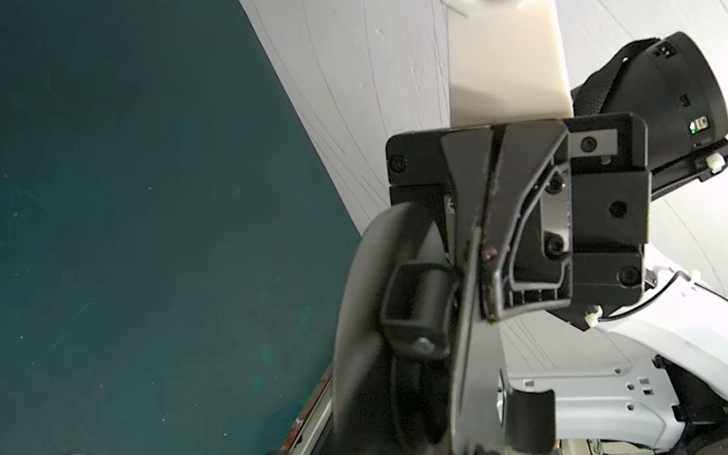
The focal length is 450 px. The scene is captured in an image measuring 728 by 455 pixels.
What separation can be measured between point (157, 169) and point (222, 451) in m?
0.235

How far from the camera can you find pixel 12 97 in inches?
13.06

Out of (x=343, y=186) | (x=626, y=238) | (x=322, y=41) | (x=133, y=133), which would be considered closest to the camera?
(x=626, y=238)

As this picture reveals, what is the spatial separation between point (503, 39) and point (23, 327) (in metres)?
0.313

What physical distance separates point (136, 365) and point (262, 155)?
0.290 m

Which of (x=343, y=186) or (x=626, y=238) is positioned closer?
(x=626, y=238)

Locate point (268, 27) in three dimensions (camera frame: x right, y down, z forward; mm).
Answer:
(-144, -287, 696)

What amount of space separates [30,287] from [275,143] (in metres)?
0.344

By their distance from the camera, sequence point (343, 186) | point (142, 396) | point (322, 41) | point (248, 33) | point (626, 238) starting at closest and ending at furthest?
point (626, 238) < point (142, 396) < point (248, 33) < point (322, 41) < point (343, 186)

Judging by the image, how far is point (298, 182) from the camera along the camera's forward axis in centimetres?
61.6

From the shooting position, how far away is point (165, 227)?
0.404 meters

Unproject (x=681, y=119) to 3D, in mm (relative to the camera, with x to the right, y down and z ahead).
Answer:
(154, -49, 209)

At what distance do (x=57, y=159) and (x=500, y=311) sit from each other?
0.353 meters

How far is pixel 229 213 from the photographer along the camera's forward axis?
47.9 cm

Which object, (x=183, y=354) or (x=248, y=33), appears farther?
(x=248, y=33)

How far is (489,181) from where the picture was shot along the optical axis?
0.455 feet

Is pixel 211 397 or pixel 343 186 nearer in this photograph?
pixel 211 397

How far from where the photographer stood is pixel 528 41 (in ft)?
0.481

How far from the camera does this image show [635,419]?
402mm

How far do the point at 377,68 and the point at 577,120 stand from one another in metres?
0.540

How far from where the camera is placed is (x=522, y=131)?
0.151 m

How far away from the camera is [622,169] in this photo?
16.6cm

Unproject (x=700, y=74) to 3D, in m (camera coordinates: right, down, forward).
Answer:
(0.162, -0.069, 0.206)
